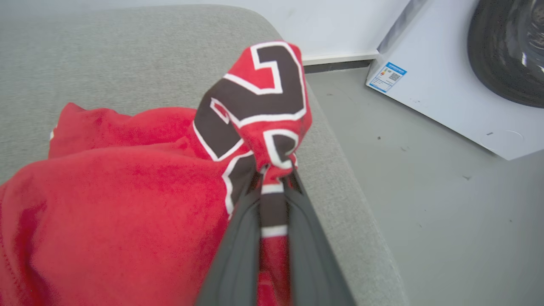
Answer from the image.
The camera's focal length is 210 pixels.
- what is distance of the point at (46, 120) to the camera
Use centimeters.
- 17.2 centimeters
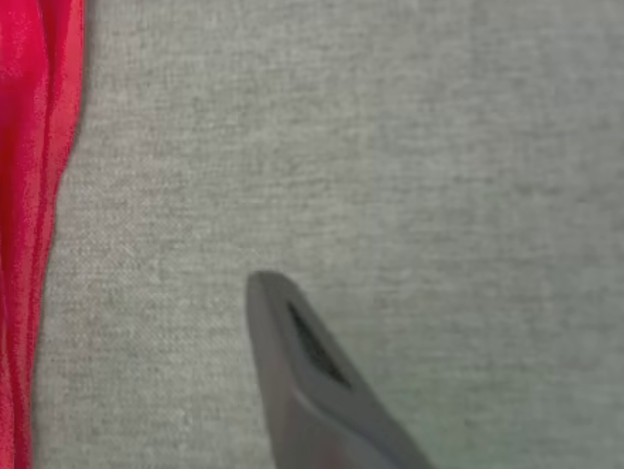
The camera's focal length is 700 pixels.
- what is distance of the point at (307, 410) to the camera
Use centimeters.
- 8.3 centimeters
